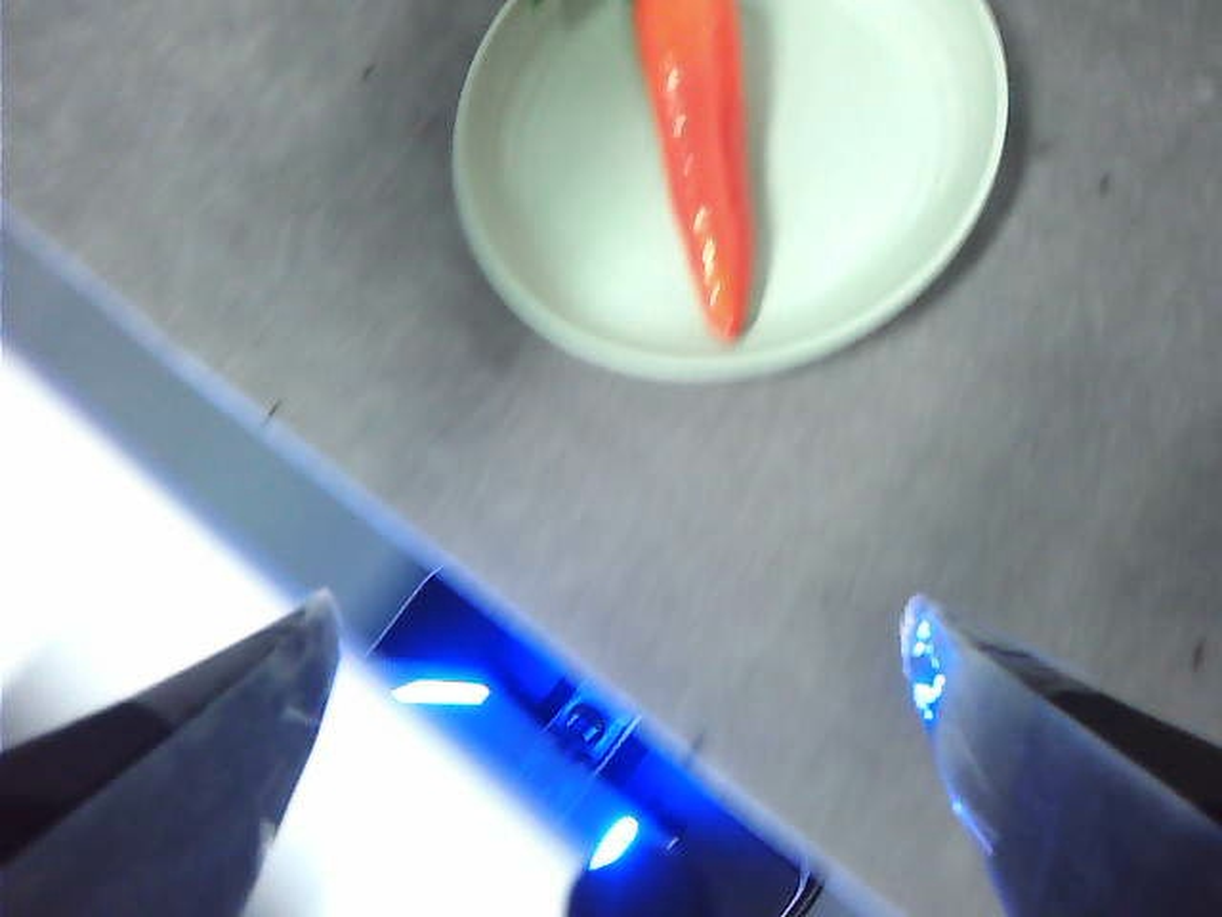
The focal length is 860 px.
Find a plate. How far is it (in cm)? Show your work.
Pixel: (875, 96)
Opposite edges: (455, 191), (988, 191)
Size in the image = 988 - 455 = 533 px
Actual size ≈ 19.0 cm
Depth = focal length × actual size / size in the image = 860 × 19.0 / 533 = 30.7 cm
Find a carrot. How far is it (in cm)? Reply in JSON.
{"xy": [690, 39], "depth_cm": 30.2}
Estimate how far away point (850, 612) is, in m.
0.295
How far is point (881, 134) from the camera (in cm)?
31.7
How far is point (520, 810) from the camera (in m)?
0.306
